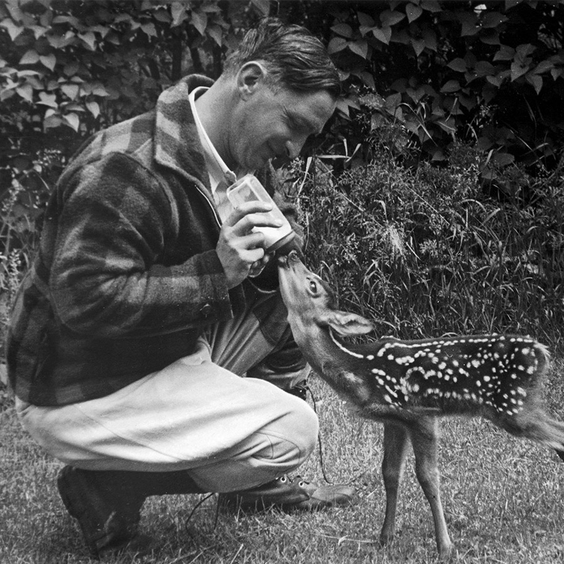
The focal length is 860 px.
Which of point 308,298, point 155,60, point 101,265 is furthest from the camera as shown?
point 155,60

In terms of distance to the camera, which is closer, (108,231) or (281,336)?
(108,231)

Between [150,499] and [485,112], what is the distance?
6.23 ft

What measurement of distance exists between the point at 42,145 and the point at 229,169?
1.07 m

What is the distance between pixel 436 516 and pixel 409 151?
1468 millimetres

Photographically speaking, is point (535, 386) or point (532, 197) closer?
point (535, 386)

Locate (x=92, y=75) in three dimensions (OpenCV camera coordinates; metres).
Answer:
(-0.72, -0.78, 3.26)

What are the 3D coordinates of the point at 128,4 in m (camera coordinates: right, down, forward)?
(-0.58, -1.04, 3.24)

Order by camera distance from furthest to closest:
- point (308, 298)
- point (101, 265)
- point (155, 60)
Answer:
point (155, 60) → point (308, 298) → point (101, 265)

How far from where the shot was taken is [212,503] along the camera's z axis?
10.0 ft

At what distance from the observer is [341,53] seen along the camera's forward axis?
134 inches

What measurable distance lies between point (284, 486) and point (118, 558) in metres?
0.67

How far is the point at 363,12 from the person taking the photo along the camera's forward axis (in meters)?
3.39

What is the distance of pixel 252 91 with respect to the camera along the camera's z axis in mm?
2510

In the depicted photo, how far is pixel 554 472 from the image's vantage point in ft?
10.1

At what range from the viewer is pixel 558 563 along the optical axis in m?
2.49

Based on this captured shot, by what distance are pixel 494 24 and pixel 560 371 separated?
133cm

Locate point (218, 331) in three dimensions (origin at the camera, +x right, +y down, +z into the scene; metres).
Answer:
(-0.21, 0.16, 2.81)

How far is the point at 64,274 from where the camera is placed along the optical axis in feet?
7.83

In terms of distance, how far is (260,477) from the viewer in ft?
8.89

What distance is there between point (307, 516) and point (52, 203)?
4.44ft

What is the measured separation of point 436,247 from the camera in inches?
126

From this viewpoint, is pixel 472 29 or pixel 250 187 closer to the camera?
pixel 250 187
